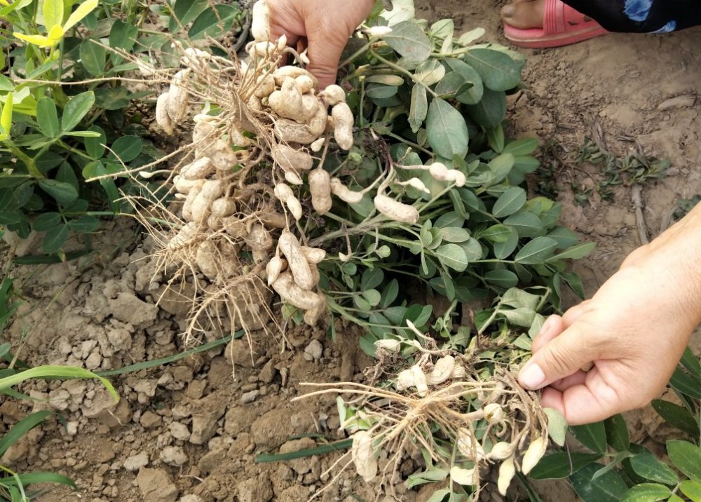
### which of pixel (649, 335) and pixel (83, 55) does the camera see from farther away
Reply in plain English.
Pixel (83, 55), I'd say.

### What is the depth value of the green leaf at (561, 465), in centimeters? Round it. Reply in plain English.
Around 51cm.

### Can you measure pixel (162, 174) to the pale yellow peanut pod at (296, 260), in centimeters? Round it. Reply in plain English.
Estimated: 21cm.

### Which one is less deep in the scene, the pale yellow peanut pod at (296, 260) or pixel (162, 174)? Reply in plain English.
Pretty sure it's the pale yellow peanut pod at (296, 260).

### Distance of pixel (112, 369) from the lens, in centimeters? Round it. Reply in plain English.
Roughly 62cm from the viewpoint.

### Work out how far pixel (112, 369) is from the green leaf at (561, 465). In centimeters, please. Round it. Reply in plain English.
Close to 34cm.

